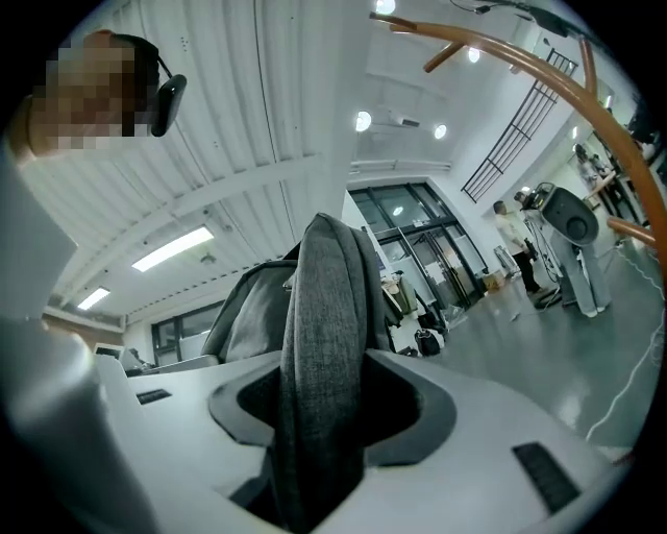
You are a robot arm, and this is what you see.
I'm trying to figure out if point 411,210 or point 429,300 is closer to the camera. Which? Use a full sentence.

Checking point 411,210 against point 429,300, the one with less depth is point 429,300.

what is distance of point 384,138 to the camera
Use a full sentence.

Point 384,138 appears at a camera distance of 3.19 m.

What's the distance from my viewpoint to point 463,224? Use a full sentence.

By my estimate, point 463,224 is 3.99 m from the camera.

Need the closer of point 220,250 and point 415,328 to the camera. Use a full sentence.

Of point 415,328 and point 220,250, the one nearer the lens is point 220,250.

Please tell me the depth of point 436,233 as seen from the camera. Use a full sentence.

Point 436,233 lies at roughly 3.99 m from the camera.

